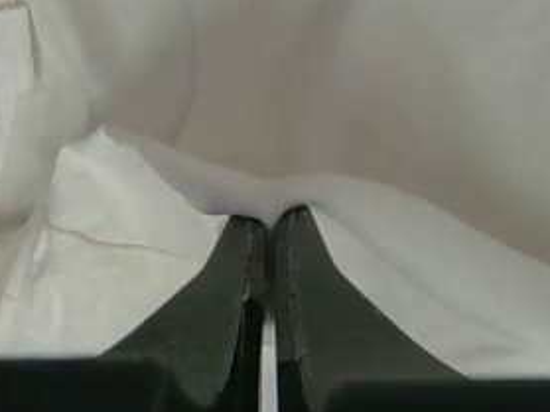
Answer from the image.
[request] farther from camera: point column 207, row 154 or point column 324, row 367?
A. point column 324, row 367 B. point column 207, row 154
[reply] B
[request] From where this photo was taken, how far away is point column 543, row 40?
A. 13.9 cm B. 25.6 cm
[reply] B
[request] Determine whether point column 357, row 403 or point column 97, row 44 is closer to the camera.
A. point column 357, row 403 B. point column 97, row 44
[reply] A
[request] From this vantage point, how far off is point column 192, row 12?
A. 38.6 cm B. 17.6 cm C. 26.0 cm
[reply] C
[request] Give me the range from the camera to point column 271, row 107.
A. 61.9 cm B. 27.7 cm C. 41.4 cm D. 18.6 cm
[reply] B
